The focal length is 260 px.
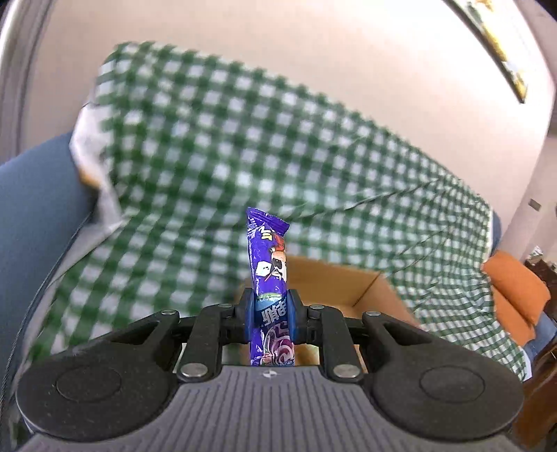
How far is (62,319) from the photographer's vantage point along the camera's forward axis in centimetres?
25.9

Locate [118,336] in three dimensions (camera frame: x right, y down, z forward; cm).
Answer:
(-5.1, 3.5, 7.1)

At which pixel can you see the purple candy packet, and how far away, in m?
[267, 264], 0.157 m

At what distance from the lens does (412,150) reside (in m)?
0.76

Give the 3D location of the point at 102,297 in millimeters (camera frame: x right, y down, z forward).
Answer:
(-278, 106, 350)

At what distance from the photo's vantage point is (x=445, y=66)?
0.70 metres

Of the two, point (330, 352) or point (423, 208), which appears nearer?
point (330, 352)

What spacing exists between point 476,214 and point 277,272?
1.30m

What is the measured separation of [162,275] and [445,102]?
1.13 metres

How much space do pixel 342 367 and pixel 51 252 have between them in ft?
1.42

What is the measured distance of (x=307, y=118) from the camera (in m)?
0.62

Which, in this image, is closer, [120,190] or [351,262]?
[120,190]

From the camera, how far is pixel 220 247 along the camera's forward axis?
23.86 inches

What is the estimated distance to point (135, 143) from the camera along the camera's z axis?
49.1 cm

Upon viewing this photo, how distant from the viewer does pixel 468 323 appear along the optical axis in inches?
28.96

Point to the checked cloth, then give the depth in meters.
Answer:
[216, 146], 0.563 meters

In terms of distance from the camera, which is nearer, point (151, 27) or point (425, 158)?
point (151, 27)

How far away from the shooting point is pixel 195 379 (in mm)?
56

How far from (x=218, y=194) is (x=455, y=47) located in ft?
3.77
